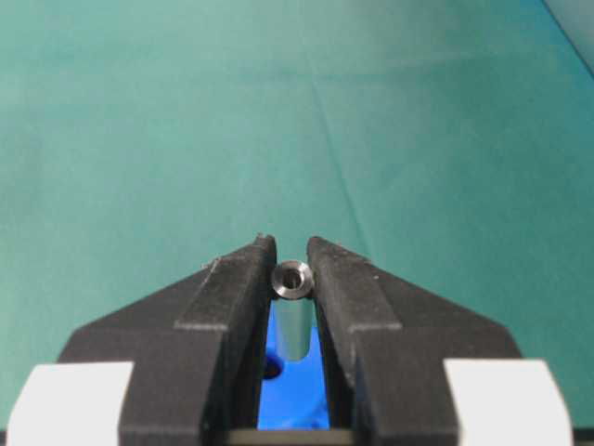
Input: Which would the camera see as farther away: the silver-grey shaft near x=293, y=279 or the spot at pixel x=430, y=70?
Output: the spot at pixel x=430, y=70
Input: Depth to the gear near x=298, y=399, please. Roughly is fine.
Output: 9 in
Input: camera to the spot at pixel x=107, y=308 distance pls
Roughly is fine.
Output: 11 in
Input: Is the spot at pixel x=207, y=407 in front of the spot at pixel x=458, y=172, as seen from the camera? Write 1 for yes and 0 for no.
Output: 1
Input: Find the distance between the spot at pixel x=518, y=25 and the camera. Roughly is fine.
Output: 17 in
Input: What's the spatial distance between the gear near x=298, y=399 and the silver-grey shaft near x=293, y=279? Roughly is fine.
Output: 4 in
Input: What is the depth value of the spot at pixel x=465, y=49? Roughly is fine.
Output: 16 in
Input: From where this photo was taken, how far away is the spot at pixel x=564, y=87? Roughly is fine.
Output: 16 in
